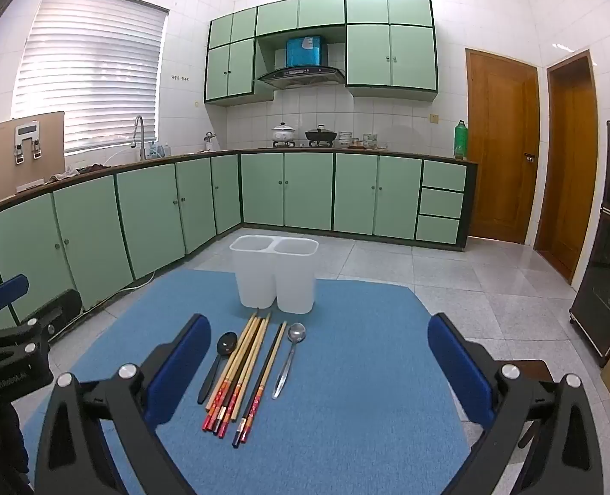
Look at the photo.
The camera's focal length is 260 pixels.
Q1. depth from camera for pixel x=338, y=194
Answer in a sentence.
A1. I'd estimate 2.23 m.

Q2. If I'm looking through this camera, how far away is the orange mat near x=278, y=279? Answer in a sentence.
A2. I can't spot any orange mat.

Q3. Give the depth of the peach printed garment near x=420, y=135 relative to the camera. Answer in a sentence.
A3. I can't see the peach printed garment here.

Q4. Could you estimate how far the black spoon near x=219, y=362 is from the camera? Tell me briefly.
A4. Depth: 0.35 m.

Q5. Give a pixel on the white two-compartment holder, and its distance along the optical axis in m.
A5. x=274, y=272, 0.45 m

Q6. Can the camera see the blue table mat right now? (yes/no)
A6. Yes.

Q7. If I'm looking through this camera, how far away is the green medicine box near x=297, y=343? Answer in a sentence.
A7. No green medicine box in view, so I can't say.

